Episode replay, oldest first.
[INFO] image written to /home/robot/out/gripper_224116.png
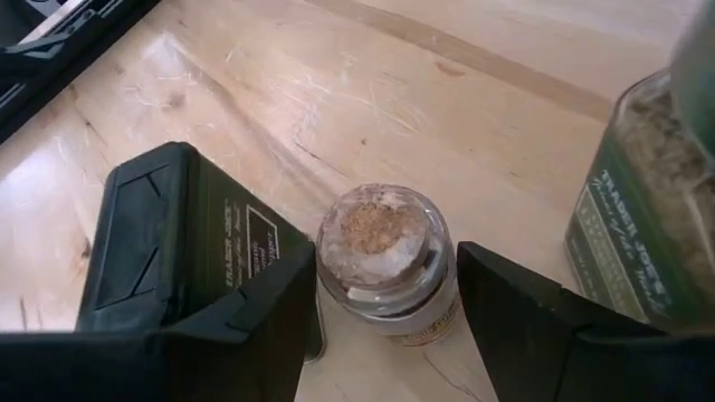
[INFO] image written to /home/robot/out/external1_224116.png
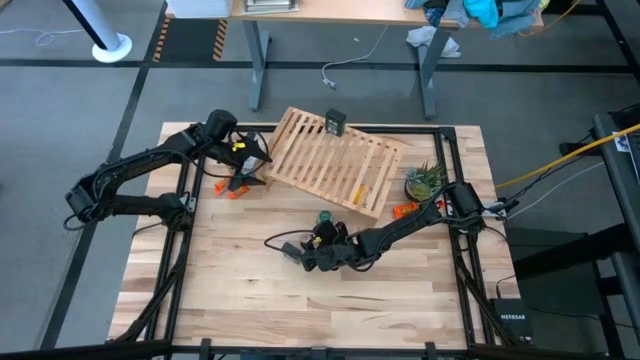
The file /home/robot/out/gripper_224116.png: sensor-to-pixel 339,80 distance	21.7 centimeters
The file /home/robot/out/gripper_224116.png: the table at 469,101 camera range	17.9 centimeters
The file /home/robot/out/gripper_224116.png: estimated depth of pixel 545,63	17.4 centimeters
